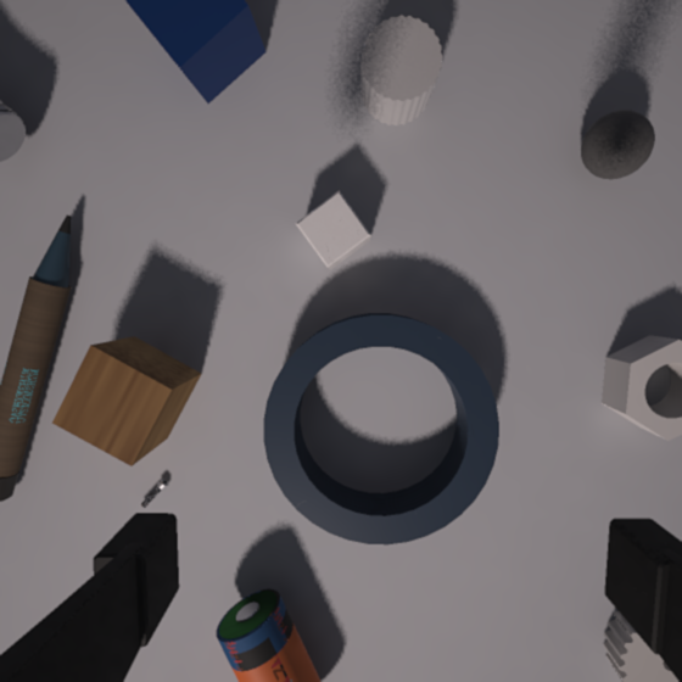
What's the range from the camera to the battery @ (264,641) (centimeters)? Format: JSON

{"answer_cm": 20.9}

In this picture, how far from the camera is the cube @ (334,230) (centimeters)? Format: JSON

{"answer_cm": 19.6}

How far does the spot at pixel (169,266) lie from the point of view of this shot (centimeters)? Format: JSON

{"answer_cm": 22.3}

How far back is the bolt @ (155,492) relative to the cap @ (400,70), as seen by the camera (centimeters)? Format: JSON

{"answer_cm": 4.7}

